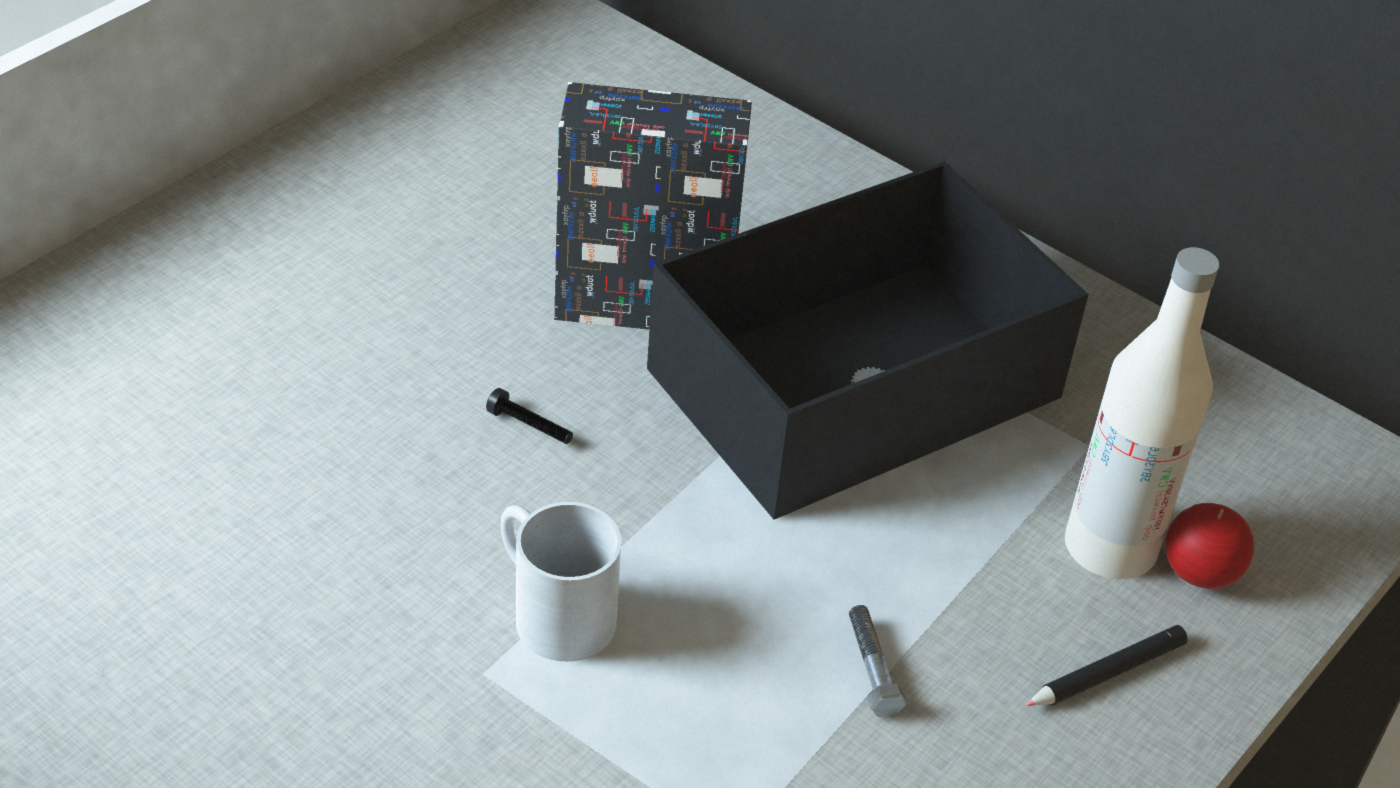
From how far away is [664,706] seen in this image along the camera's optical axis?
60.56 inches

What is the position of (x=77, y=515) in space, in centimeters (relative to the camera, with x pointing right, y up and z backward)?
(-48.9, -9.5, -163.4)

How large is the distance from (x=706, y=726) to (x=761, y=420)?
0.830ft

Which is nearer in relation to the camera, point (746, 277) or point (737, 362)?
point (737, 362)

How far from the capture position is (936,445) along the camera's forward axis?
174.3cm

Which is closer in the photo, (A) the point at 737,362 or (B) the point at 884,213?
(A) the point at 737,362

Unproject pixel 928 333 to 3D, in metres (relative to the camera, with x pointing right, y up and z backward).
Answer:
(0.203, 0.054, -1.849)

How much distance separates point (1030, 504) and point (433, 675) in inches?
20.15

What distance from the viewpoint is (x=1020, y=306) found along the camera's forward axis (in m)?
1.80

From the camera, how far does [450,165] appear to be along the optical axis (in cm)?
198.0

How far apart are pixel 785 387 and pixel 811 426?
0.547ft

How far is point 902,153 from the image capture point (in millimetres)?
2170

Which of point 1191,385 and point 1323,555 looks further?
point 1323,555

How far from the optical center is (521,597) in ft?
5.05

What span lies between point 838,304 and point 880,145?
1.213 ft

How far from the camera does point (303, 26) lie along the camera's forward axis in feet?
6.46

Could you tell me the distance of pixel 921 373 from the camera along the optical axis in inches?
65.38

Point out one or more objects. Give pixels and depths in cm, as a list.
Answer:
- mug (559, 602): 151.5 cm
- marker (1110, 666): 157.4 cm
